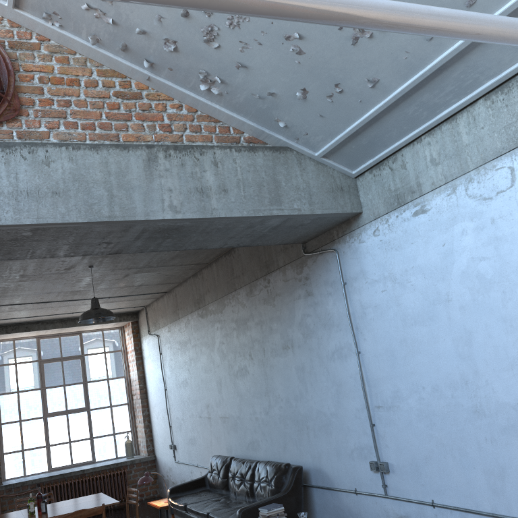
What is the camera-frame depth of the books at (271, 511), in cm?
613.2
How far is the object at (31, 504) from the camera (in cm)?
710.7
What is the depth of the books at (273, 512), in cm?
613.7
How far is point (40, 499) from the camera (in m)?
7.15
